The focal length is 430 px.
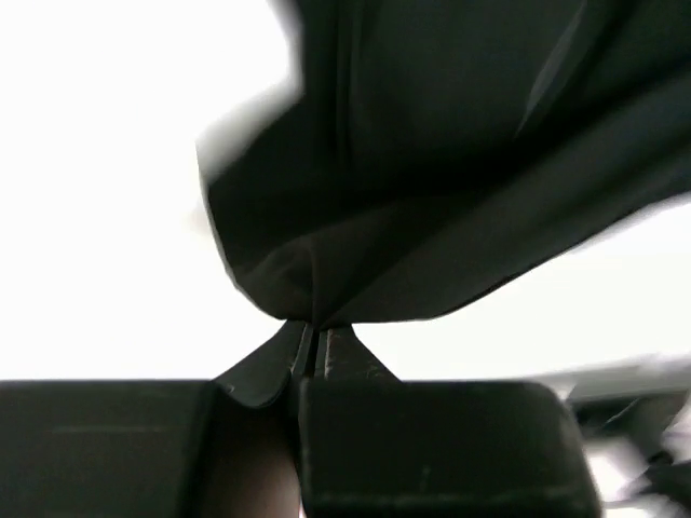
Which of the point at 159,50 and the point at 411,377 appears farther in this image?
the point at 411,377

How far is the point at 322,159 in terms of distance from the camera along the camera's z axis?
0.243 m

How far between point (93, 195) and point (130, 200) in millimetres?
20

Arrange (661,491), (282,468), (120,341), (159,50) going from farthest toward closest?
(661,491)
(120,341)
(159,50)
(282,468)

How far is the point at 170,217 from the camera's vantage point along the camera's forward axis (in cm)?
26.3

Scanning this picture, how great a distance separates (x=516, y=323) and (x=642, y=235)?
0.125 metres

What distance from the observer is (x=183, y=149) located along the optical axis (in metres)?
0.243

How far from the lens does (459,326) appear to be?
14.37 inches

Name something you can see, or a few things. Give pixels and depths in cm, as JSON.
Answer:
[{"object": "shorts", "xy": [432, 173], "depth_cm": 25.0}]

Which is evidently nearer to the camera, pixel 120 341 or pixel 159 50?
pixel 159 50

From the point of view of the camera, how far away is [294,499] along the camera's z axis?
77 millimetres

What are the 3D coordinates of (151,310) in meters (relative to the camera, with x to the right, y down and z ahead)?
(-0.130, 0.033, 0.296)

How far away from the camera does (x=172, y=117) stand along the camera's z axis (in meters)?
0.233

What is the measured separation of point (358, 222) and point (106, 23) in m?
0.165

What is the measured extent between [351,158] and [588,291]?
26.9cm

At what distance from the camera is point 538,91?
0.233 m

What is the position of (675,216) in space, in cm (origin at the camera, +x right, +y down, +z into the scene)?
(27.8, -3.8, 34.4)

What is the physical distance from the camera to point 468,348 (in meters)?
0.384
